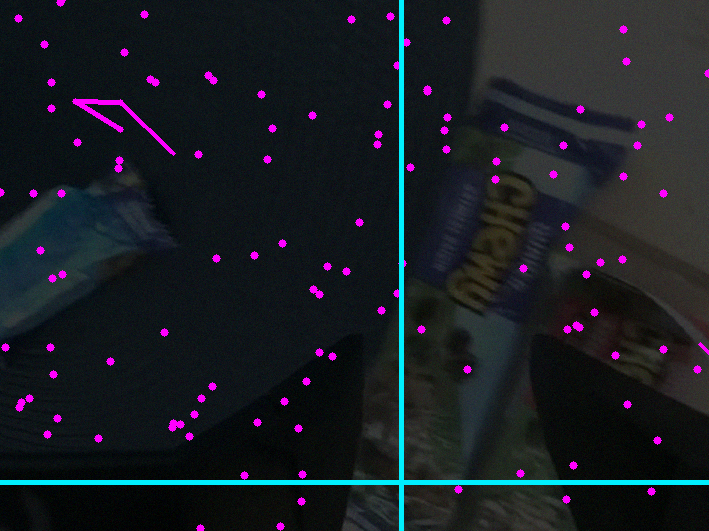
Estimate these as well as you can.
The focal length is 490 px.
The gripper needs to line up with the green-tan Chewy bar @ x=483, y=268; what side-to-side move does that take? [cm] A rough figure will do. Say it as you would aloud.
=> Right one centimetre.
